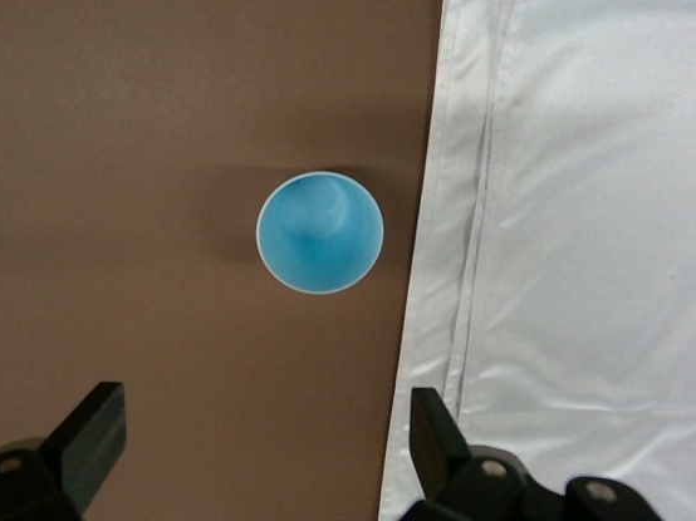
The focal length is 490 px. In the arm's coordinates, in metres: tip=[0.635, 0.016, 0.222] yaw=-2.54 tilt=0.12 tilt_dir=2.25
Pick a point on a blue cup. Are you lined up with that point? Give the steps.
Blue cup: pixel (318, 226)
Going straight down, the gripper lands at: (280, 278)
Gap right in the picture ≈ 0.028 m
Gap up in the picture ≈ 0.016 m
Picture right, in the arm's axes = (cos(yaw), sin(yaw)) = (cos(-2.54), sin(-2.54)) = (-0.824, -0.566)
Picture up, in the arm's axes = (-sin(yaw), cos(yaw)) = (0.566, -0.824)
Move = gap right · picture right + gap up · picture up = 0.028 · (-0.824, -0.566) + 0.016 · (0.566, -0.824) = (-0.014, -0.029) m
Target = tip + move = (0.635, 0.016) + (-0.014, -0.029) = (0.621, -0.013) m
Length of the move = √((-0.014)² + (-0.029)²) = 0.032 m
Lined up (within 0.02 m)? 0.032 ≥ 0.02, so no
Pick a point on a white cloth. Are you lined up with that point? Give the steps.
White cloth: pixel (550, 323)
Going straight down, the gripper lands at: (280, 278)
Gap right in the picture ≈ 0.218 m
Gap up in the picture ≈ -0.070 m
Picture right, in the arm's axes = (cos(yaw), sin(yaw)) = (cos(-2.54), sin(-2.54)) = (-0.824, -0.566)
Picture up, in the arm's axes = (-sin(yaw), cos(yaw)) = (0.566, -0.824)
Move = gap right · picture right + gap up · picture up = 0.218 · (-0.824, -0.566) + (-0.070) · (0.566, -0.824) = (-0.219, -0.066) m
Target = tip + move = (0.635, 0.016) + (-0.219, -0.066) = (0.416, -0.050) m
Length of the move = √((-0.219)² + (-0.066)²) = 0.229 m
Lined up (within 0.02 m)? 0.229 ≥ 0.02, so no
